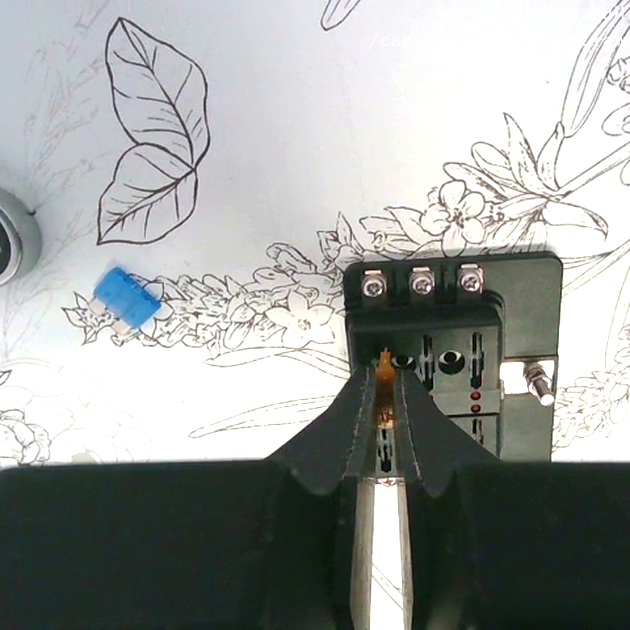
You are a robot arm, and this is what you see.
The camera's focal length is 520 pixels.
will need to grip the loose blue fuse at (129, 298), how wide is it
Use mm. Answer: 20 mm
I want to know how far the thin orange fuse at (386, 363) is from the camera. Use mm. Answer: 153 mm
